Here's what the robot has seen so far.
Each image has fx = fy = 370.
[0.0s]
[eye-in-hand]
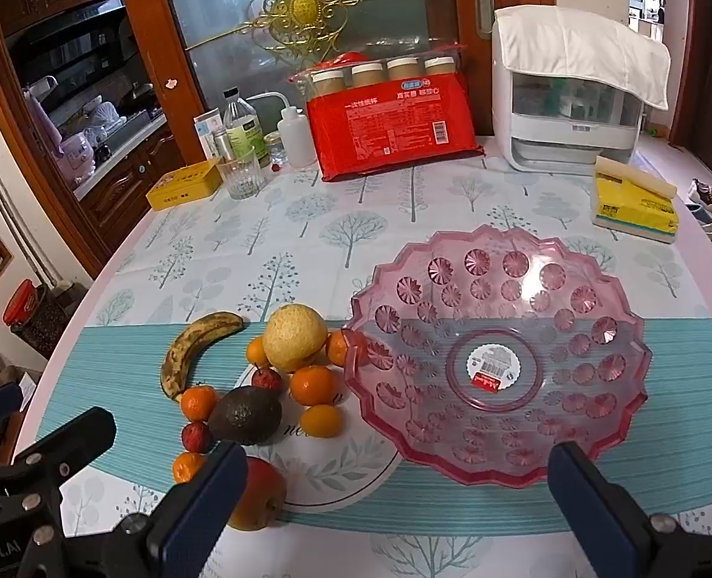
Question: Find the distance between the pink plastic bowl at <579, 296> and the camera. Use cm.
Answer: 33.6 cm.

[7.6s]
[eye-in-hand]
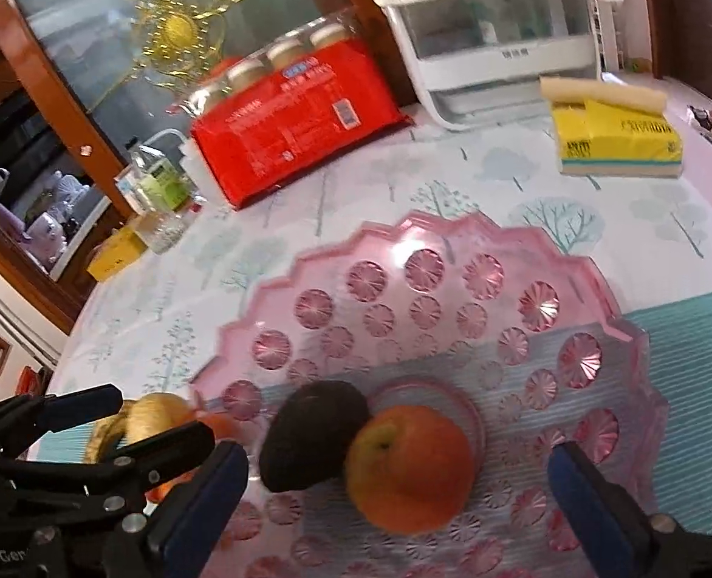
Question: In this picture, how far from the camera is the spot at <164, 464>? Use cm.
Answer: 11.2 cm.

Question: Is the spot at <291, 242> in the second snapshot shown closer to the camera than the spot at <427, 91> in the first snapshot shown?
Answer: Yes.

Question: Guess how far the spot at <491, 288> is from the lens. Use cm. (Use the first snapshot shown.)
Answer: 39.1 cm.

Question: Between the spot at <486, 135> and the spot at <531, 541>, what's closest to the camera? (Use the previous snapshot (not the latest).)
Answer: The spot at <531, 541>.

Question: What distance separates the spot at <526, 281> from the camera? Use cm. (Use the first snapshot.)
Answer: 37.7 cm.

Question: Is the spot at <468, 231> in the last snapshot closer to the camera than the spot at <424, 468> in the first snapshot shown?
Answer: Yes.

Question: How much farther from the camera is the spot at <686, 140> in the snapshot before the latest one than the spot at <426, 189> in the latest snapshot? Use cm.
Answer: 166.1 cm.

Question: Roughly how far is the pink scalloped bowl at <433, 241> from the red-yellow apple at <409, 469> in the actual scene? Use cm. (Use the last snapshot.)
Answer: 15.3 cm.

